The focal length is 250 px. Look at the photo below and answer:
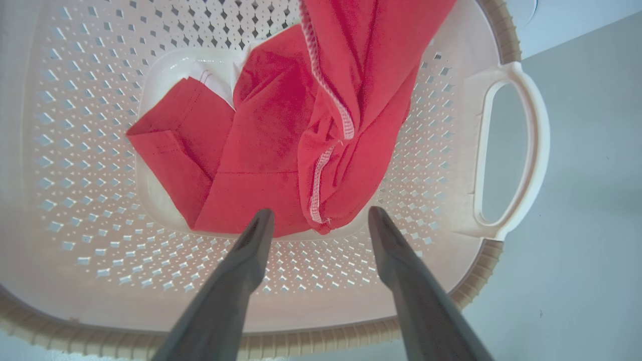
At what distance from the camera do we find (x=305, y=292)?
0.536ft

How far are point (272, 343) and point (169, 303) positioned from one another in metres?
0.066

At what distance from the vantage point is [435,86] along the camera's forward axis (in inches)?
7.21

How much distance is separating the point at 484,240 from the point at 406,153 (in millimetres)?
93

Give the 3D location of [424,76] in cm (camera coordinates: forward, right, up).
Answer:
(18.8, 8.2, 9.4)

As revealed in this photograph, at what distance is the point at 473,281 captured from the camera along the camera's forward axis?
0.447ft

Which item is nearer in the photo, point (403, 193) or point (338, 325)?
point (338, 325)

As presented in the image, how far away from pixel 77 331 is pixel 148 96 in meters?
0.212

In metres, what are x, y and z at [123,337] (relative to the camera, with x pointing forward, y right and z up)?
(0.112, -0.094, -0.067)

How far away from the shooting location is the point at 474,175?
154 millimetres

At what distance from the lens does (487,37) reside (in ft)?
0.471

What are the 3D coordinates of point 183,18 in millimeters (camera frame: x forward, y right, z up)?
(209, -122, 160)

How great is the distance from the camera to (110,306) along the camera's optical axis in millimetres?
129

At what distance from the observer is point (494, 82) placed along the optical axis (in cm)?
14.2

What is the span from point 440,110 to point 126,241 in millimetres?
266

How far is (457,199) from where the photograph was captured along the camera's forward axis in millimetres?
163

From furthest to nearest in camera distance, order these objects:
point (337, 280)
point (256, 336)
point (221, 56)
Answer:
1. point (221, 56)
2. point (337, 280)
3. point (256, 336)

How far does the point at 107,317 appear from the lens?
0.121 meters

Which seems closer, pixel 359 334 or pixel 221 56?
pixel 359 334

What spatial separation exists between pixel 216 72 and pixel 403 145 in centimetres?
20.8

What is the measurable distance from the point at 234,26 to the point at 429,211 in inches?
9.34

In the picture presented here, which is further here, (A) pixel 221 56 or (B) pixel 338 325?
(A) pixel 221 56

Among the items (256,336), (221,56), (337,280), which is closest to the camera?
(256,336)
